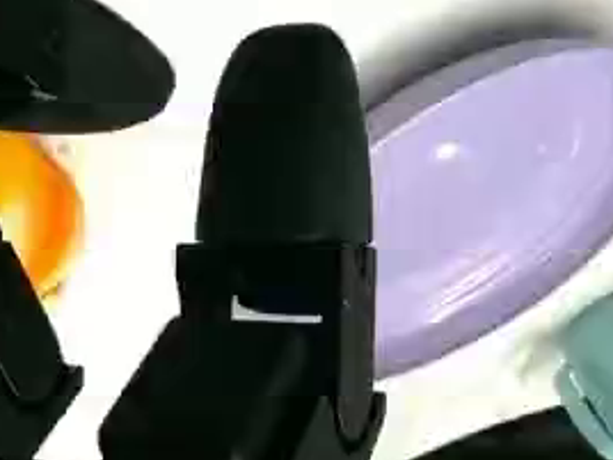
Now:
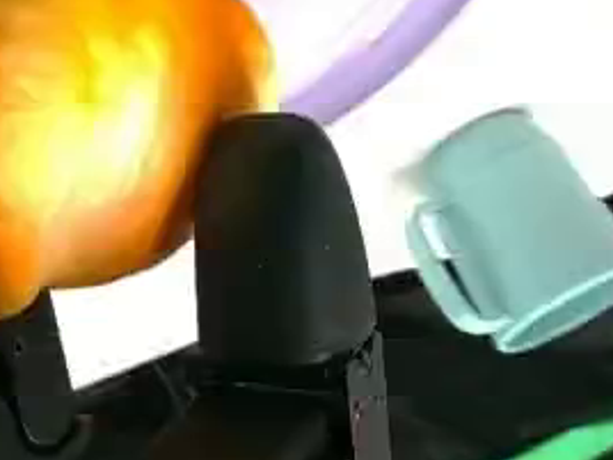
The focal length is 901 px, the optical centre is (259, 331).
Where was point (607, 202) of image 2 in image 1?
out of view
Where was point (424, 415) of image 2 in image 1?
out of view
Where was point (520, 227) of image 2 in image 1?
out of view
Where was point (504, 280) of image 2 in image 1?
out of view
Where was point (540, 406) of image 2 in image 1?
out of view
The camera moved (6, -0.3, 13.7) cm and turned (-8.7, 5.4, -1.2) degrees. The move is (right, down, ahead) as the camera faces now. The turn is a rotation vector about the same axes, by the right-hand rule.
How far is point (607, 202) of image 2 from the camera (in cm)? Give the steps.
Same point in image 1: out of view, so can't triangulate
Estimated depth ≈ 100.7 cm
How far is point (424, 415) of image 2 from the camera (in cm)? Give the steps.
Same point in image 1: out of view, so can't triangulate
Estimated depth ≈ 90.0 cm
